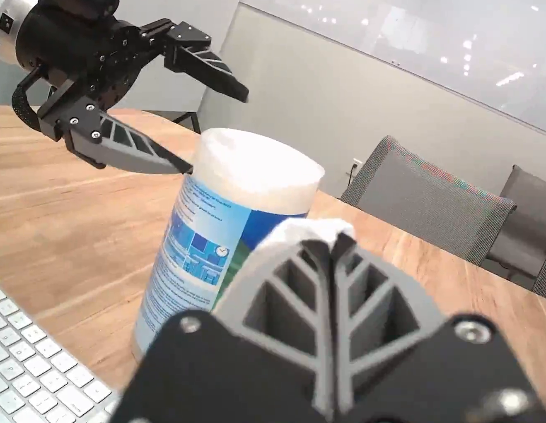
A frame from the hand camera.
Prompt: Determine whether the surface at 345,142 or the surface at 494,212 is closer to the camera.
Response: surface at 494,212

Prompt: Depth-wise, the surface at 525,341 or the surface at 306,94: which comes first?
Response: surface at 525,341

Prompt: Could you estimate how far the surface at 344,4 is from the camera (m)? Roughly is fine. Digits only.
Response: 2.6

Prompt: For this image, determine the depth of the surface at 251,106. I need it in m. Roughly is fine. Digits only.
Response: 3.0

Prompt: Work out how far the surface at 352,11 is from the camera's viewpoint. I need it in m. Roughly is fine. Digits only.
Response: 2.5

